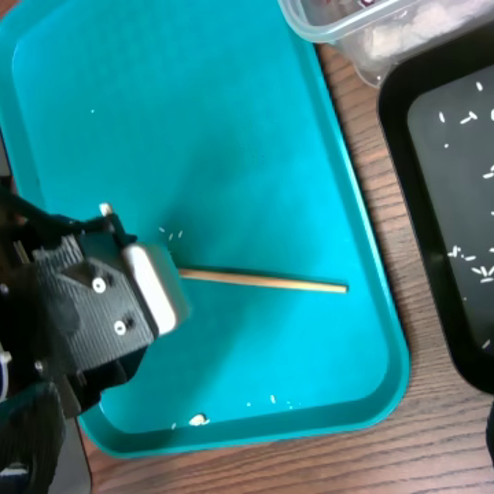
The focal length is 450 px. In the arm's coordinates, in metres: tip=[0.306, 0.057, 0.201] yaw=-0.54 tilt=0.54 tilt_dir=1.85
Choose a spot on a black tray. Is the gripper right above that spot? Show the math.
Black tray: pixel (452, 201)
Going straight down, the gripper lands at: (405, 278)
Offset right in the picture: about 0.027 m
Offset up in the picture: about 0.049 m
Picture right, in the arm's axes = (cos(yaw), sin(yaw)) = (cos(-0.54), sin(-0.54)) = (0.858, -0.514)
Picture up, in the arm's axes = (-sin(yaw), cos(yaw)) = (0.514, 0.858)
Move = offset right * picture right + offset up * picture up = 0.027 * (0.858, -0.514) + 0.049 * (0.514, 0.858) = (0.048, 0.028) m
Goal = tip + move = (0.306, 0.057) + (0.048, 0.028) = (0.354, 0.085) m
Distance to move = sqrt(0.048^2 + 0.028^2) = 0.056 m
Lined up (within 0.02 m)? 0.056 >= 0.02, so no
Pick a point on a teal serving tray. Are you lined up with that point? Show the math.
Teal serving tray: pixel (165, 111)
Going straight down, the gripper lands at: (405, 278)
Offset right in the picture: about -0.188 m
Offset up in the picture: about 0.121 m
Picture right, in the arm's axes = (cos(yaw), sin(yaw)) = (cos(-0.54), sin(-0.54)) = (0.858, -0.514)
Picture up, in the arm's axes = (-sin(yaw), cos(yaw)) = (0.514, 0.858)
Move = offset right * picture right + offset up * picture up = -0.188 * (0.858, -0.514) + 0.121 * (0.514, 0.858) = (-0.099, 0.200) m
Goal = tip + move = (0.306, 0.057) + (-0.099, 0.200) = (0.207, 0.257) m
Distance to move = sqrt((-0.099)^2 + 0.200^2) = 0.223 m
Lined up (within 0.02 m)? 0.223 >= 0.02, so no
